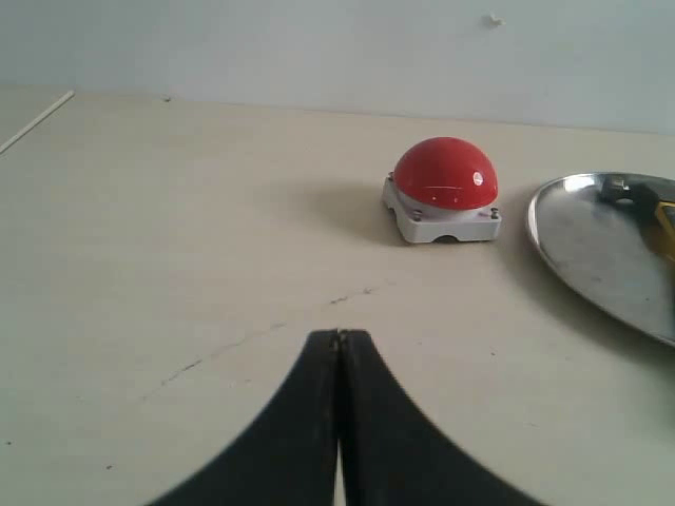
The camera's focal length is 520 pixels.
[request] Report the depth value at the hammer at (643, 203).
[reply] ~51.9 cm.
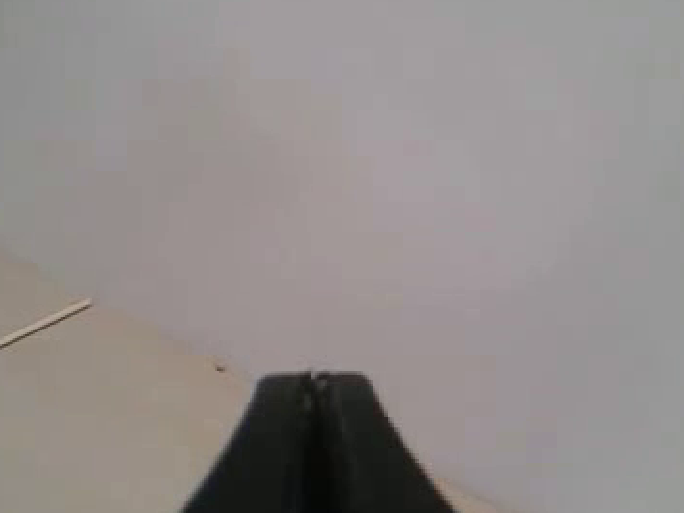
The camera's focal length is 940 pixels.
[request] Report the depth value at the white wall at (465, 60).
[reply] ~63.7 cm.
